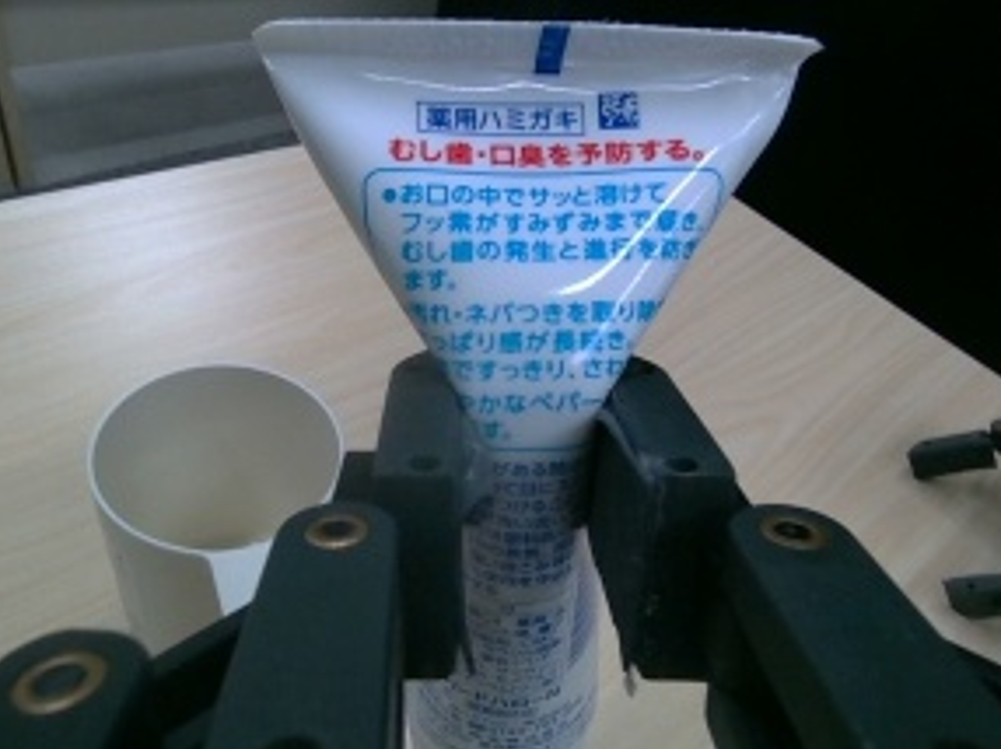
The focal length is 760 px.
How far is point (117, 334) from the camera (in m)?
0.39
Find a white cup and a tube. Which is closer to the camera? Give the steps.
White cup: at (218, 442), depth ≈ 27.4 cm
Tube: at (537, 148), depth ≈ 8.6 cm
Compare the depths: 8.6 < 27.4
Closer: tube
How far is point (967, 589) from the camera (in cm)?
35.5
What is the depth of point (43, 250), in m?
0.42
